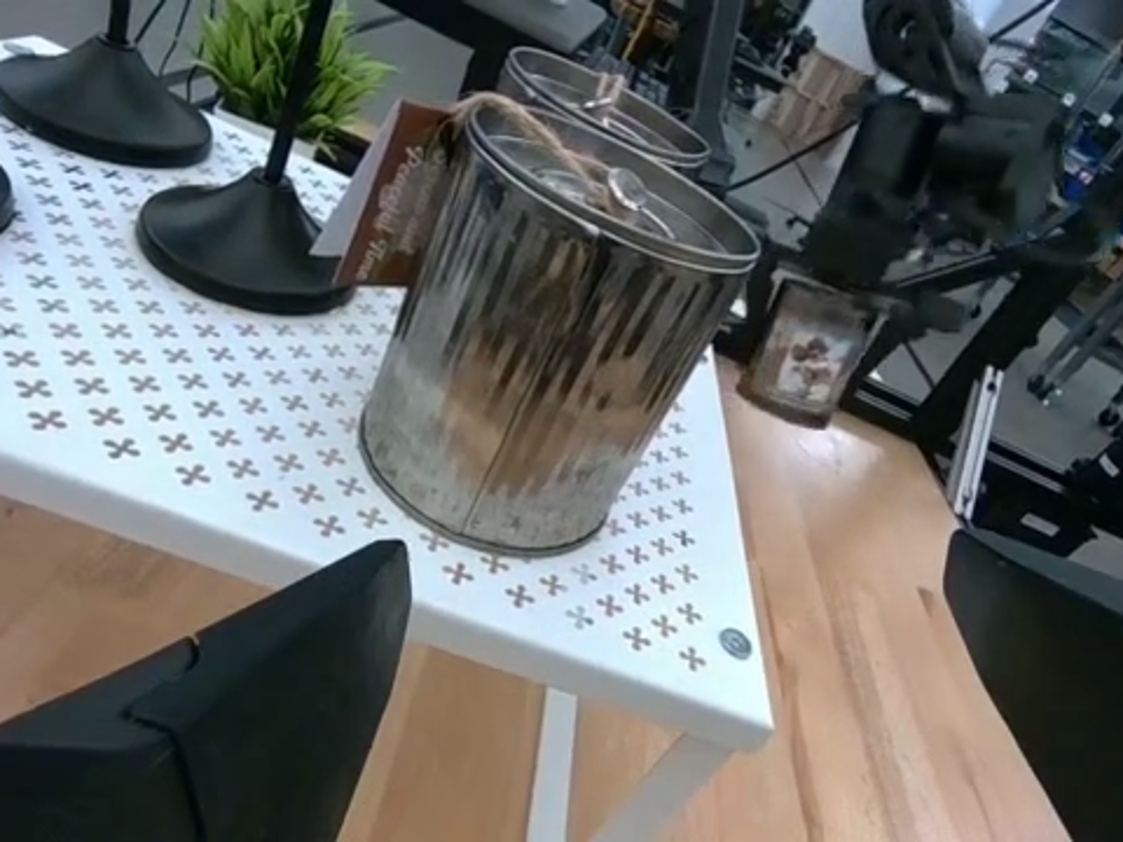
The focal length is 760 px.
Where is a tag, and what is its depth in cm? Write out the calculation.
Location: (380, 223)
Edge pixels: (358, 283), (422, 105)
Apparent size = √((422 − 358)² + (283 − 105)²) = 189 px
Physical size ≈ 4.8 cm
Depth = focal length × physical size / apparent size = 760 × 4.8 / 189 = 19.3 cm
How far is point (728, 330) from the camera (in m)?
0.744
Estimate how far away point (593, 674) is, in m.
0.183
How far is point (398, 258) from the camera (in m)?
0.195
